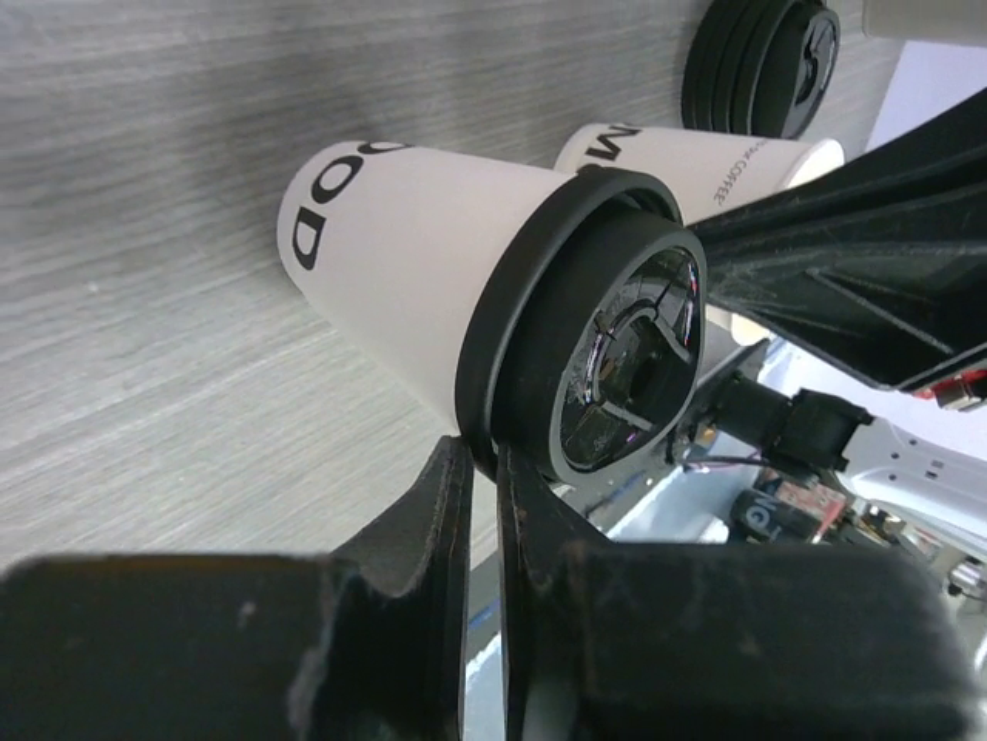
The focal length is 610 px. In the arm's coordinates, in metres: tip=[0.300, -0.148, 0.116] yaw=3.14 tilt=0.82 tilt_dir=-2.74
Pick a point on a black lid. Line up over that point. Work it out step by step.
Black lid: at (762, 54)
Going straight down, the gripper lands at: (267, 305)
Gap right in the picture ≈ 0.267 m
Gap up in the picture ≈ 0.064 m
Picture right, in the arm's axes = (cos(yaw), sin(yaw)) = (cos(3.14), sin(3.14)) = (-1.000, 0.002)
Picture up, in the arm's axes = (-sin(yaw), cos(yaw)) = (-0.002, -1.000)
Move = gap right * picture right + gap up * picture up = 0.267 * (-1.000, 0.002) + 0.064 * (-0.002, -1.000) = (-0.267, -0.063) m
Target = tip + move = (0.300, -0.148) + (-0.267, -0.063) = (0.033, -0.211) m
Distance to move = sqrt((-0.267)^2 + (-0.063)^2) = 0.274 m
Lined up before moving (within 0.02 m)? 0.274 >= 0.02, so no
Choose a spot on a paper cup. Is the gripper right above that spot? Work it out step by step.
Paper cup: at (423, 250)
Going straight down, the gripper lands at: (267, 305)
Gap right in the picture ≈ 0.009 m
Gap up in the picture ≈ 0.040 m
Picture right, in the arm's axes = (cos(yaw), sin(yaw)) = (cos(3.14), sin(3.14)) = (-1.000, 0.002)
Picture up, in the arm's axes = (-sin(yaw), cos(yaw)) = (-0.002, -1.000)
Move = gap right * picture right + gap up * picture up = 0.009 * (-1.000, 0.002) + 0.040 * (-0.002, -1.000) = (-0.009, -0.040) m
Target = tip + move = (0.300, -0.148) + (-0.009, -0.040) = (0.291, -0.188) m
Distance to move = sqrt((-0.009)^2 + (-0.040)^2) = 0.041 m
Lined up (within 0.02 m)? 0.041 >= 0.02, so no
